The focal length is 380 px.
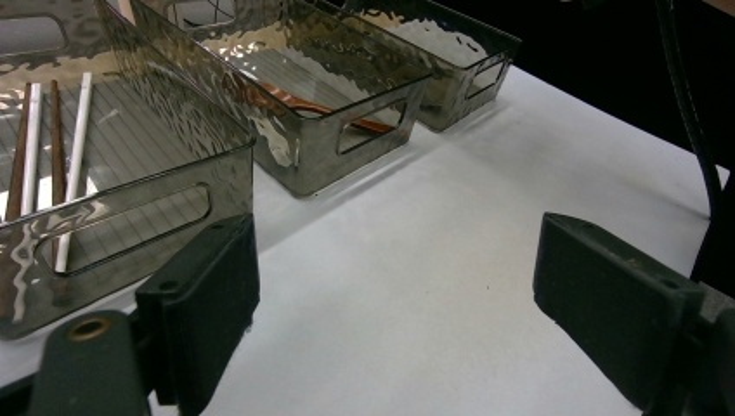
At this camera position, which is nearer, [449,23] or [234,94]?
[234,94]

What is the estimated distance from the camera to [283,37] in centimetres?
47.8

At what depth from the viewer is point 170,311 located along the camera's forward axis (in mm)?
63

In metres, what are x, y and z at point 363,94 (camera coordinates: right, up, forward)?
(-0.003, 0.123, 0.409)

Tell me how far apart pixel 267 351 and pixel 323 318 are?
3.8 centimetres

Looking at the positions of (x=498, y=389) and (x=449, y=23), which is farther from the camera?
(x=449, y=23)

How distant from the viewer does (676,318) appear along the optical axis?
61mm

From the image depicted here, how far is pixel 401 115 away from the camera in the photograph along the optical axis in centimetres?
34.8

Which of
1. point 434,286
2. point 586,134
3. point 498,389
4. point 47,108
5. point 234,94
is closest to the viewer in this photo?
point 498,389

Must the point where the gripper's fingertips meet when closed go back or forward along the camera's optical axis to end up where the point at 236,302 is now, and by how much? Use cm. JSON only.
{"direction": "back", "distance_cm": 2.7}

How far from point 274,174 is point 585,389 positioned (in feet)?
0.87

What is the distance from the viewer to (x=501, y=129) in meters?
0.45

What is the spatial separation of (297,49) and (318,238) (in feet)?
0.99

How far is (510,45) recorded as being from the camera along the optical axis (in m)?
0.45

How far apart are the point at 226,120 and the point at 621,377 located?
0.24 metres

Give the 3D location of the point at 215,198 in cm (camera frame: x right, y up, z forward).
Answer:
(-9.1, 0.5, 22.7)

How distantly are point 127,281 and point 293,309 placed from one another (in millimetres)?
98

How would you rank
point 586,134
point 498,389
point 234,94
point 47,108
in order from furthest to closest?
point 586,134
point 47,108
point 234,94
point 498,389

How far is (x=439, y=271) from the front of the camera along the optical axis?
0.914 ft

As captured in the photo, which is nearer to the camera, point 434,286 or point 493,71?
point 434,286

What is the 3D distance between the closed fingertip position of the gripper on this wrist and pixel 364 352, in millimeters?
139

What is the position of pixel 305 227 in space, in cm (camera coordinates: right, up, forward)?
(-4.5, -1.5, 28.3)

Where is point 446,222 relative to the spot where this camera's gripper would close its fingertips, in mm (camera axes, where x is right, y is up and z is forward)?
(57, -6, 204)

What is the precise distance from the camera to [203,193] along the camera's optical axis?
0.931ft

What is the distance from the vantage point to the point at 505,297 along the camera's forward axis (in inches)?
10.76

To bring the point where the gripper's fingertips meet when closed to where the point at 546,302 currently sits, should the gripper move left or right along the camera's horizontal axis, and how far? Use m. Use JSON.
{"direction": "right", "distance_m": 0.035}

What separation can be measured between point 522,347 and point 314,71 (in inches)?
14.47
